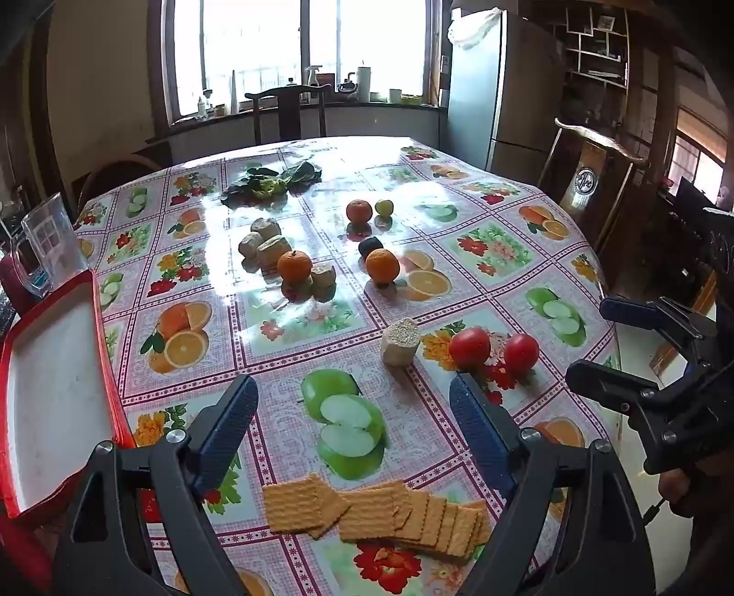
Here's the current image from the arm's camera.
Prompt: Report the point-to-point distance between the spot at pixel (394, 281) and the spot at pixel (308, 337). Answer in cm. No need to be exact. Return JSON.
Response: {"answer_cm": 11}

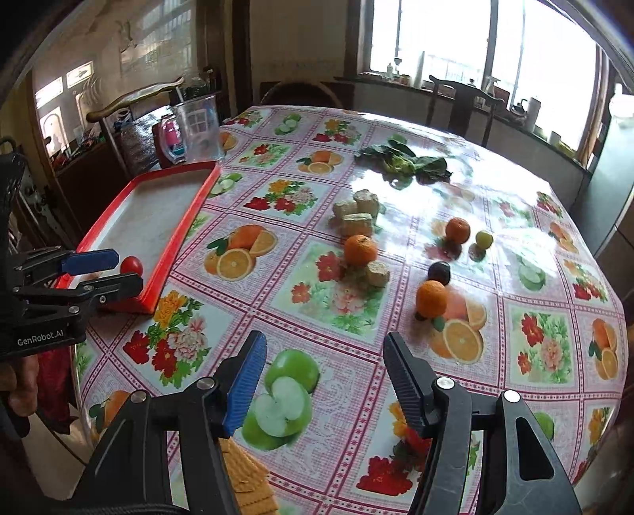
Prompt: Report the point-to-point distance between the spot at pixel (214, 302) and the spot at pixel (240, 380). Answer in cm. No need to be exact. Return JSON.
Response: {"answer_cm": 16}

